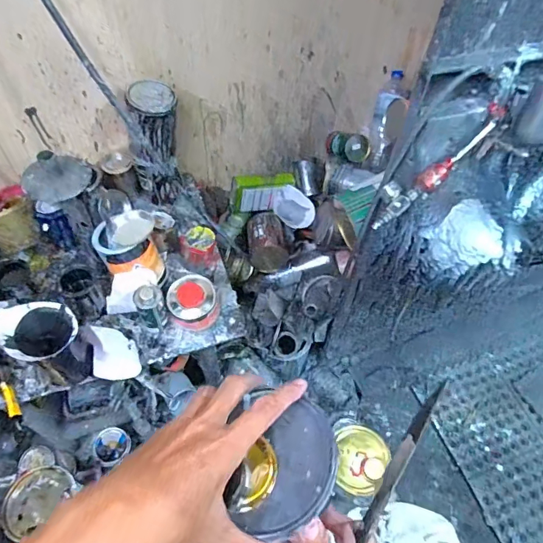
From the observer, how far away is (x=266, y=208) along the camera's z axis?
49.07 inches

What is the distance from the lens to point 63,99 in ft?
2.97

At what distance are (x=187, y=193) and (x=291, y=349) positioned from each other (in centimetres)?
52.6

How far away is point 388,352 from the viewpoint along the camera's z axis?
1399 millimetres

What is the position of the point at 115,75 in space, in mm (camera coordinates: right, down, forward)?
(-328, -413, 916)

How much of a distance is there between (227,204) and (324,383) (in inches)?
23.78

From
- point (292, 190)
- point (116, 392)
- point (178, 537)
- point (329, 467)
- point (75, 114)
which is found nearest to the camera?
point (178, 537)

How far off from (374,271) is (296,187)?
0.40 metres

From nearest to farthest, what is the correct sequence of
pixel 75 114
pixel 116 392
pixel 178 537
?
pixel 178 537 < pixel 75 114 < pixel 116 392

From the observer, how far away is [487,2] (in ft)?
1.95

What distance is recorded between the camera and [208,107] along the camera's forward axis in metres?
1.03

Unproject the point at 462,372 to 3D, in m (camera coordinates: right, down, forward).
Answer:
(0.630, 0.334, 1.429)

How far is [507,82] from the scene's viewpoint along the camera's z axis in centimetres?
67.3

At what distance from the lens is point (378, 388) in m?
1.38

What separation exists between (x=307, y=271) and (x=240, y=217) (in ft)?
0.80

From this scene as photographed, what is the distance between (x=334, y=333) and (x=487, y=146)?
722 millimetres

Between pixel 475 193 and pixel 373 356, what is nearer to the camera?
pixel 475 193

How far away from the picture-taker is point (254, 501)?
345mm

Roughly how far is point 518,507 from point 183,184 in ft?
4.13

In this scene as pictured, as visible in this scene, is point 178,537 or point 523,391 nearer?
point 178,537

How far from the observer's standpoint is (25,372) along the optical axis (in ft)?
2.71

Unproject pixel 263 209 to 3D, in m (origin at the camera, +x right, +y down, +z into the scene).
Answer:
(-0.022, -0.176, 1.240)
